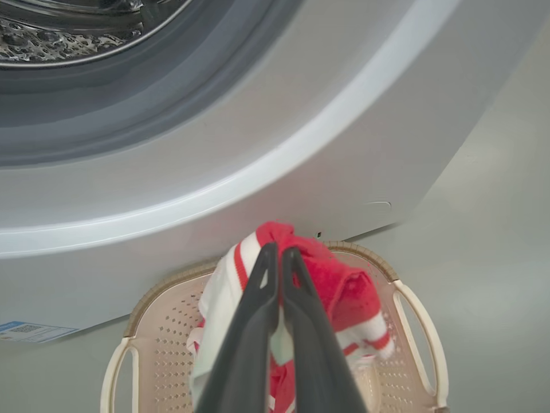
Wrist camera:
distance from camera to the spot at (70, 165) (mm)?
194 mm
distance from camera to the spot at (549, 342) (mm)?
416 mm
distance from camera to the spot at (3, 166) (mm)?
178 mm
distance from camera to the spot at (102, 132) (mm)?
186 mm
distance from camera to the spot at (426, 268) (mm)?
461 mm
